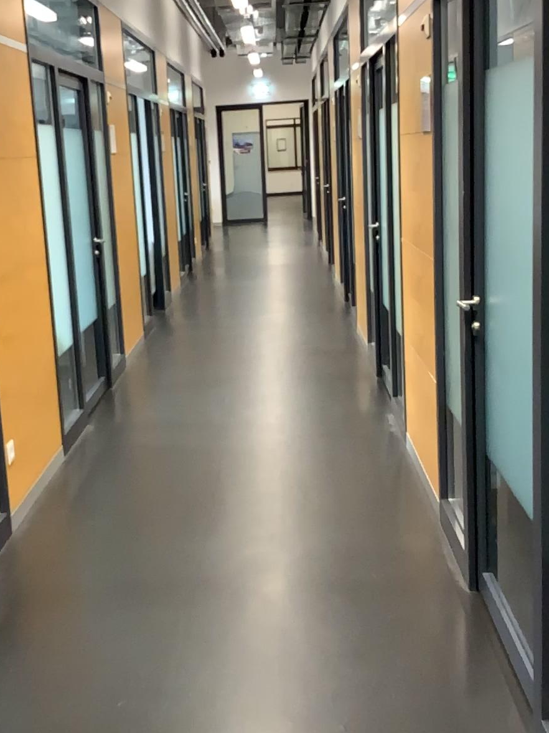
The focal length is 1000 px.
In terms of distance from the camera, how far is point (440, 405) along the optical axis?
415 cm

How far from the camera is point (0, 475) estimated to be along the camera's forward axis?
4.23 meters

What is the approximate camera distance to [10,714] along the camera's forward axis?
2846 millimetres

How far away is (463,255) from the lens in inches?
153

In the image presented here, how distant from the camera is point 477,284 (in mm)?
3910

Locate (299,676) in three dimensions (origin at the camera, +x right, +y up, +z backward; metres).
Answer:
(0.07, -0.91, -3.00)

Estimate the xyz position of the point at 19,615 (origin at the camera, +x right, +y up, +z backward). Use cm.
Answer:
(-88, -86, -345)

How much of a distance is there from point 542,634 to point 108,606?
1.44 meters

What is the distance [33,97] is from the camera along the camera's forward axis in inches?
190

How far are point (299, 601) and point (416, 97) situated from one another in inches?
77.4

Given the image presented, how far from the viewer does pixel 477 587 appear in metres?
3.57

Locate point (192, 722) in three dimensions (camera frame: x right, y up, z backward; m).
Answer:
(-0.23, -0.98, -2.78)

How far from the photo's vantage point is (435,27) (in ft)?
12.2

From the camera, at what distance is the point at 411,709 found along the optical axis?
9.26ft
